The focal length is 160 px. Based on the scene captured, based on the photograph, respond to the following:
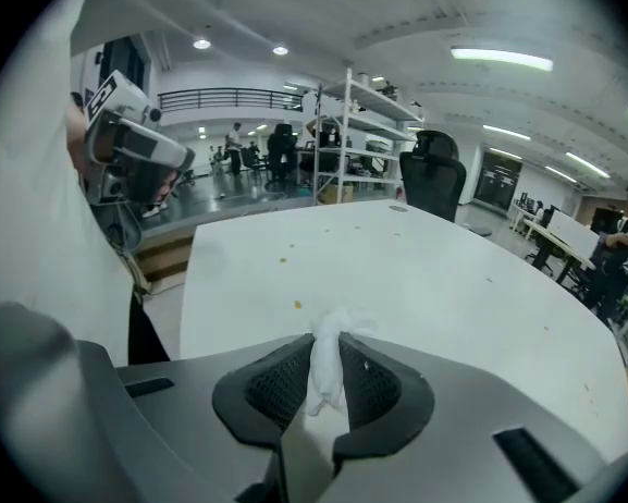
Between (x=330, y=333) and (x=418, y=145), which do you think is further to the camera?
(x=418, y=145)

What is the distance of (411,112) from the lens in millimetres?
2099

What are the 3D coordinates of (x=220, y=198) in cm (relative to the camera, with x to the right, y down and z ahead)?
(-152.9, -86.1, 245.9)

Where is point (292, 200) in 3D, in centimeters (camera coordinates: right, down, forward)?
(-33.8, -77.8, 247.7)

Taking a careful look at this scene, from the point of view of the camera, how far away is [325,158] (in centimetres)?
249.3

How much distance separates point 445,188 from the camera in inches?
26.23

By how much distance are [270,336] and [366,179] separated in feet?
8.244

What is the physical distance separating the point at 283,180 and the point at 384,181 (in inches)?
79.49

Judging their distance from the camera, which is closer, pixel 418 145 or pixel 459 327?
pixel 459 327

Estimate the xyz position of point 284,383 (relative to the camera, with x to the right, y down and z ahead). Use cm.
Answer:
(-1.7, 7.1, 7.4)

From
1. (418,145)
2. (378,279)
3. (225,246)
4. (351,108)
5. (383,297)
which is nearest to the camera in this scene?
(383,297)

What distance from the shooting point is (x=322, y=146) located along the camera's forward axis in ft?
7.190

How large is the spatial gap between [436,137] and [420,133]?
0.121m

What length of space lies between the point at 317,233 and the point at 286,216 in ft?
0.350

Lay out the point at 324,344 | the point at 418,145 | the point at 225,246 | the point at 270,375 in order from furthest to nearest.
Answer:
the point at 418,145
the point at 225,246
the point at 324,344
the point at 270,375

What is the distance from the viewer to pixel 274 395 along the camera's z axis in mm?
66

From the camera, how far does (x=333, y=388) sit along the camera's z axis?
9.3 cm

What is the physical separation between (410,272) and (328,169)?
279.5cm

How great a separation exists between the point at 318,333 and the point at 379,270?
0.123 metres

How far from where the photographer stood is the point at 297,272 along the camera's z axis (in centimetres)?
19.3

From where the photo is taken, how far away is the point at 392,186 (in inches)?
132.34

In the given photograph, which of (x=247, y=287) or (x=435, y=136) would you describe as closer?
(x=247, y=287)

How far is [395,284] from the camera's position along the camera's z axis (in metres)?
0.175
